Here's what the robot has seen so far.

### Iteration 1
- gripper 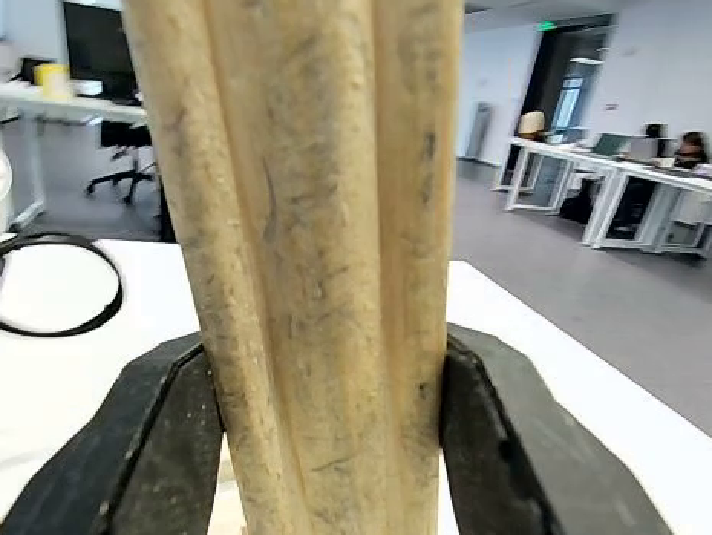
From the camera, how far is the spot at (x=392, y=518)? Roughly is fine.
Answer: 4 in
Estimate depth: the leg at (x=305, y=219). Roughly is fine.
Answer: 3 in

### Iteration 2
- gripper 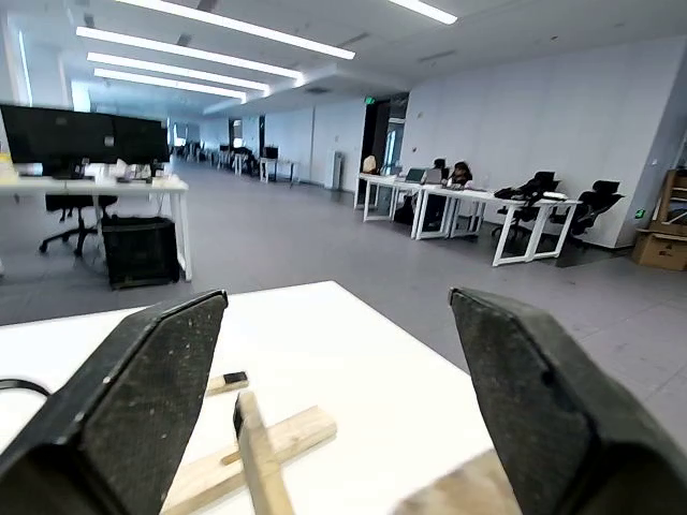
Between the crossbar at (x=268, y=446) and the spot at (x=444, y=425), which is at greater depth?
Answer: the spot at (x=444, y=425)
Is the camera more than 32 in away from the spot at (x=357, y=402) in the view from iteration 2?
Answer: nope
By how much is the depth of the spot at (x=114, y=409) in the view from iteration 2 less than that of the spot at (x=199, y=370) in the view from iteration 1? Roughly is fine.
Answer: 1 in

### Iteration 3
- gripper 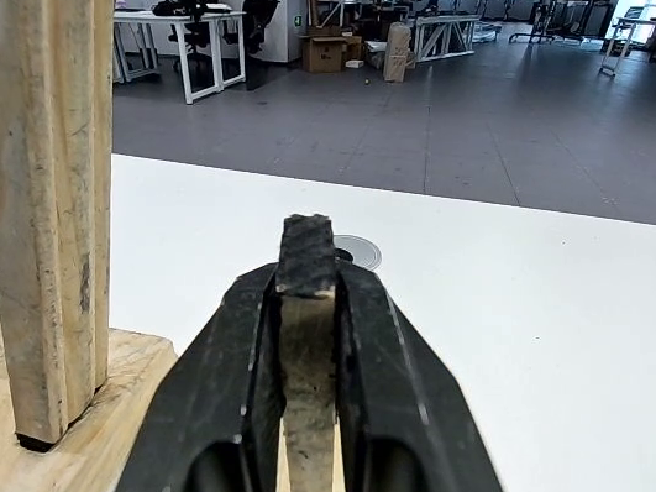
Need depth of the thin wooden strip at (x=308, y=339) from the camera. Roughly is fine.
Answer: 3 in

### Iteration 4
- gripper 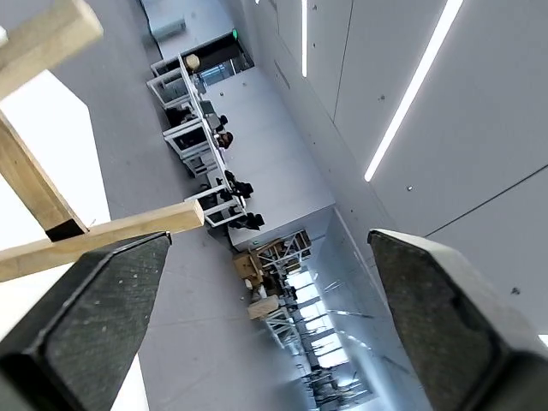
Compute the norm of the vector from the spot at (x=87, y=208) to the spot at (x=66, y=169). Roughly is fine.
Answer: 3 in
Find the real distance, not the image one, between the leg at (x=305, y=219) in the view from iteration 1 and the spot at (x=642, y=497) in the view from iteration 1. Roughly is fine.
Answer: 2 in
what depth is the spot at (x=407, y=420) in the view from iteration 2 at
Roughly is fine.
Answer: 15 in
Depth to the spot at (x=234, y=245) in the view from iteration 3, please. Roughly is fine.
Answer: 12 in
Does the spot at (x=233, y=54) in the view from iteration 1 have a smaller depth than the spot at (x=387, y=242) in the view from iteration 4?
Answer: yep
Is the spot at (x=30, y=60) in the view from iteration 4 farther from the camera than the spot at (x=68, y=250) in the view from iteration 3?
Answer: yep
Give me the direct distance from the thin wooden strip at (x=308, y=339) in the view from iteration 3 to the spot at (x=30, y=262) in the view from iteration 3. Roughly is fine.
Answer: 4 in
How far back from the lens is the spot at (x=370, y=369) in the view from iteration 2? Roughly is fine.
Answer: 19 in
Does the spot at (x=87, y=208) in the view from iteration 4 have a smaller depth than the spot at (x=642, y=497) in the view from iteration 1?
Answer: nope
